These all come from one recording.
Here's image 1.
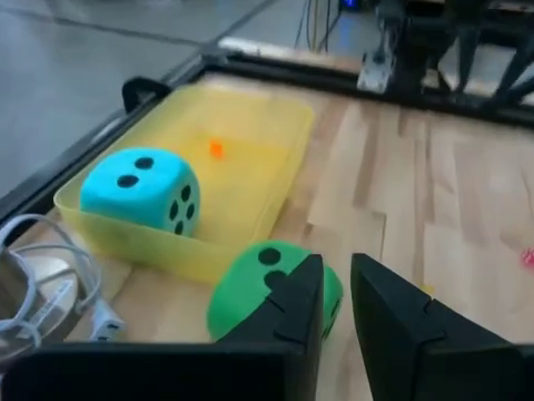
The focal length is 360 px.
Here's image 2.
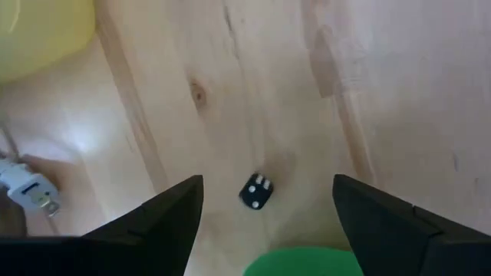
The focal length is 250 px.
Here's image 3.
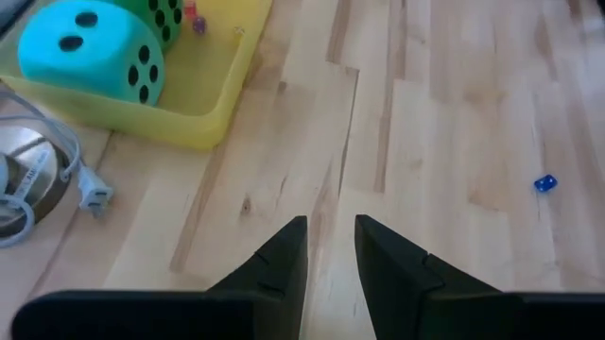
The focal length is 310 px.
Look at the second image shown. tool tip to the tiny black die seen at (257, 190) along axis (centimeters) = 1.1
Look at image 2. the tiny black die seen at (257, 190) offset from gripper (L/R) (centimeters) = left by 0.5
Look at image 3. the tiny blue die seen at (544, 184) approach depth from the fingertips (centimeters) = 19.7
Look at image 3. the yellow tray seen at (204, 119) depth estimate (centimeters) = 24.6
